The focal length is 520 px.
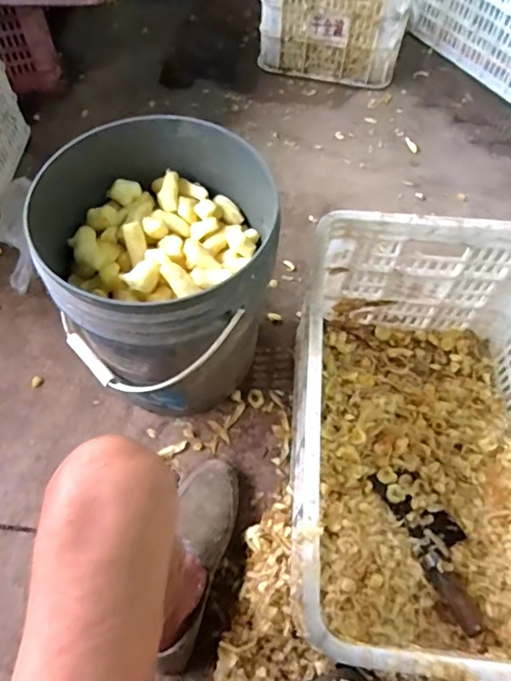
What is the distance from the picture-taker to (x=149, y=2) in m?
1.463

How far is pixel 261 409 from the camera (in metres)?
0.871

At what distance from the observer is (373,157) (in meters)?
1.176

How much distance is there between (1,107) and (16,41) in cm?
21.9

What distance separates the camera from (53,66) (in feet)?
4.089

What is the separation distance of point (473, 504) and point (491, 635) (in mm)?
154

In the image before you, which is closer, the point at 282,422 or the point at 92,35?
the point at 282,422

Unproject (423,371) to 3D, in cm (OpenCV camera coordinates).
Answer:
(28.3, 5.1, 90.1)

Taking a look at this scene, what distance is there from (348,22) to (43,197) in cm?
94.9

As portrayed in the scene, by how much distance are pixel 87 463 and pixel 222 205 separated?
48.9cm

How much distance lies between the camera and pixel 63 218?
2.207 feet

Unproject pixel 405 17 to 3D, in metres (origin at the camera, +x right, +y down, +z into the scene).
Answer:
(0.345, -0.748, 1.175)

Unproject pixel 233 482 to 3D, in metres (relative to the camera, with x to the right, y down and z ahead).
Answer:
(-0.035, 0.211, 0.787)

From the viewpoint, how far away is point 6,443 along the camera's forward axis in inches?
32.55

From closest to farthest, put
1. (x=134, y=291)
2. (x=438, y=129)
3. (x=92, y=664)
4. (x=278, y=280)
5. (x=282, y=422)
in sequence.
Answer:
(x=92, y=664) < (x=134, y=291) < (x=282, y=422) < (x=278, y=280) < (x=438, y=129)

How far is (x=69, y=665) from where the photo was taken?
29.8 centimetres

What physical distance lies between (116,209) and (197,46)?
2.961ft

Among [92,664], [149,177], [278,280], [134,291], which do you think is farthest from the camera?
[278,280]

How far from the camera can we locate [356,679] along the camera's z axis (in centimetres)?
68.0

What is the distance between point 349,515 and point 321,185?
0.699 meters

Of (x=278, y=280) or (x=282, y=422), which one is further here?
(x=278, y=280)

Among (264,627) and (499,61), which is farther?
(499,61)

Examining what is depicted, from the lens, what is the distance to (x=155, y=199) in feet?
2.452
